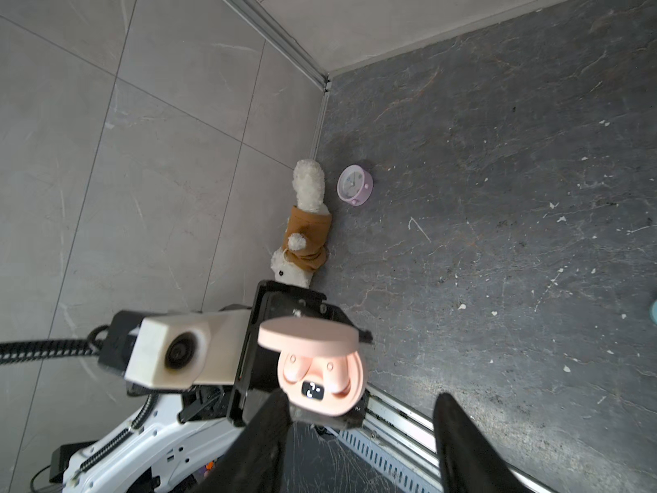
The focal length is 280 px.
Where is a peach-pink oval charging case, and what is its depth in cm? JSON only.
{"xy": [322, 350], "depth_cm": 13.6}
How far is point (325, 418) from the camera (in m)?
0.160
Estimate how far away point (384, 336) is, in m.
0.568
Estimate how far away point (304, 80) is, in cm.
83.6
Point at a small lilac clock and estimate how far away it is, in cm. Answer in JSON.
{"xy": [355, 182], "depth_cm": 65.8}
